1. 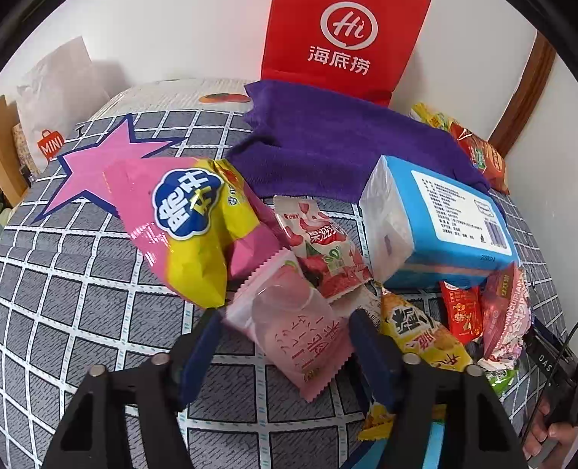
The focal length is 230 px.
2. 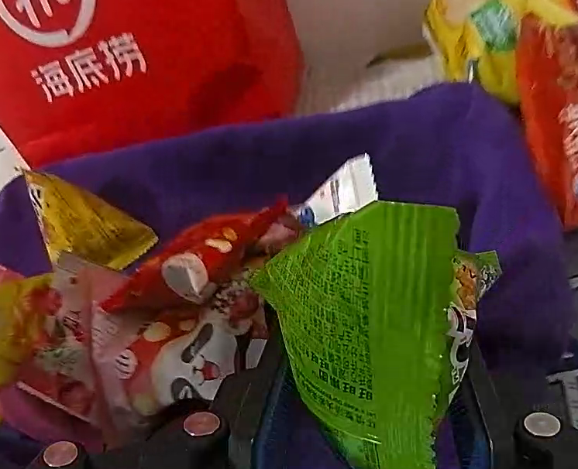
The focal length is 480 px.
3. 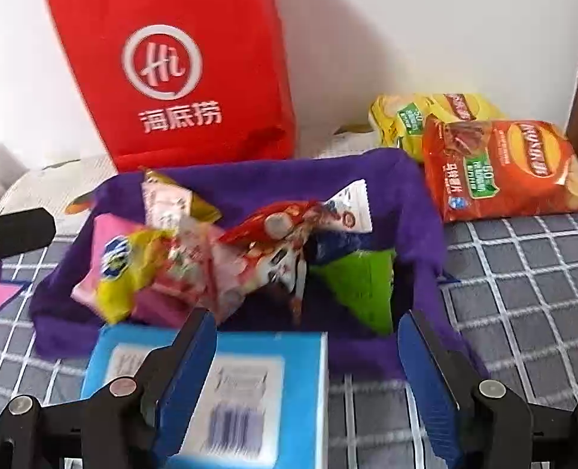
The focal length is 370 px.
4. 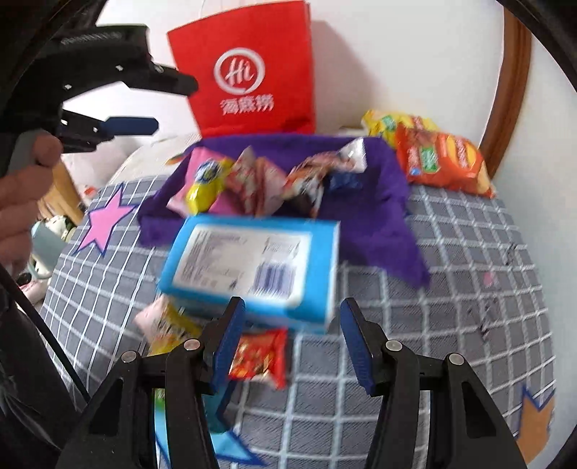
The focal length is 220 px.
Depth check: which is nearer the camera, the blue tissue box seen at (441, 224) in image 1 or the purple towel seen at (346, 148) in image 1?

The blue tissue box sits closer.

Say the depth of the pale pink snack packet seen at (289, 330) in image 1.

That's 10.4 cm.

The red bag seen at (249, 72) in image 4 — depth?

Around 26.6 cm.

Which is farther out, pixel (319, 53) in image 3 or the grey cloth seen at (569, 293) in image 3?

It's pixel (319, 53) in image 3.

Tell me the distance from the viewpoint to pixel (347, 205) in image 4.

Around 28.1 cm.

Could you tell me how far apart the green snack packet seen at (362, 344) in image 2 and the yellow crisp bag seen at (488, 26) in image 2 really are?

It's about 23.2 cm.

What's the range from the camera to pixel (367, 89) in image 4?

Roughly 36.6 cm.

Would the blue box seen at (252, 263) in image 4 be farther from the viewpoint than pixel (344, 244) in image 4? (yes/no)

no

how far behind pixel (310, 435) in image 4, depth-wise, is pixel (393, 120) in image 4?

Something like 19.1 cm.

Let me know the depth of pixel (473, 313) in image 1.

Close to 13.6 cm.

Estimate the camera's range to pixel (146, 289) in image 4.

23.2 cm, roughly.

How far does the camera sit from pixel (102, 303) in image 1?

11.2 cm.

